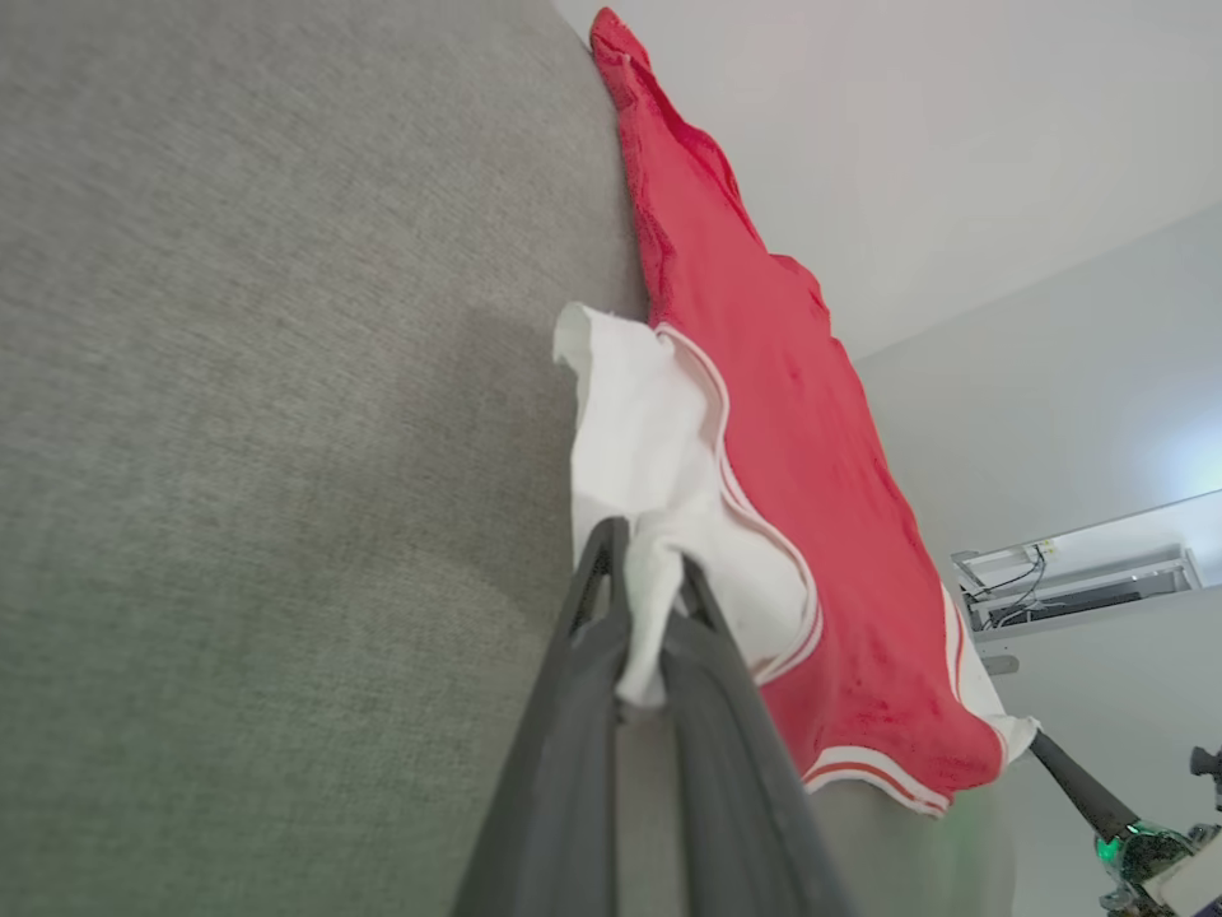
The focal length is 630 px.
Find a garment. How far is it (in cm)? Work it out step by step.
Pixel: (900, 727)
Edges: (623, 155), (946, 806)
Size in the image = sqrt((946 - 623)^2 + (806 - 155)^2) = 727 px
Real size ≈ 37.3 cm
Depth = focal length * real size / size in the image = 630 * 37.3 / 727 = 32.3 cm
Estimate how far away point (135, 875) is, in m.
0.10
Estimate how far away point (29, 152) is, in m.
0.12
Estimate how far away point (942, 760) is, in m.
0.33
